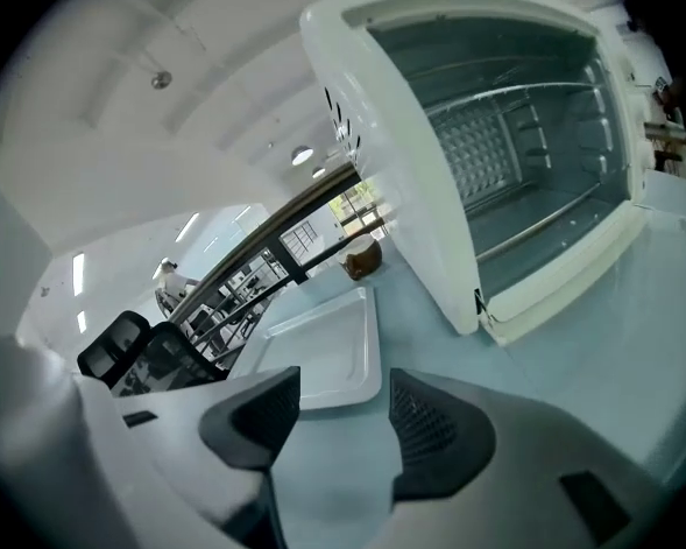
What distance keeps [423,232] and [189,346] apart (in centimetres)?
91.0

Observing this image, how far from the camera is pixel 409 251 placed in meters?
0.22

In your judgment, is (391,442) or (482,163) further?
(482,163)

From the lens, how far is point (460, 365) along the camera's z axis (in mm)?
132

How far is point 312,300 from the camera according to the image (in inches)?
17.47

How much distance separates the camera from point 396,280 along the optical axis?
1.009 feet

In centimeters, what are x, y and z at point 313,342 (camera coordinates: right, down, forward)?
(-5.0, 11.7, 28.9)

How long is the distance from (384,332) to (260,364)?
0.27 metres

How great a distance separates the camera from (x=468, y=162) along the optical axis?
270mm

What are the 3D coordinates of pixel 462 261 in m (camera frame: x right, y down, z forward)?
(0.081, -0.009, 0.105)

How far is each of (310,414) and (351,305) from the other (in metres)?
0.19

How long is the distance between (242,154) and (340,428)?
4.71m

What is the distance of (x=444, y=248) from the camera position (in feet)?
0.34

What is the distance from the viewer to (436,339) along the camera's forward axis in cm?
17.1

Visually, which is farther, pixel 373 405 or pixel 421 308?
pixel 421 308

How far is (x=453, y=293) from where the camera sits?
118 millimetres

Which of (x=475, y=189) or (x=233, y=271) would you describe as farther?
(x=233, y=271)

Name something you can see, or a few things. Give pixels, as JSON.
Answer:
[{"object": "wire rack", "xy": [506, 90]}]
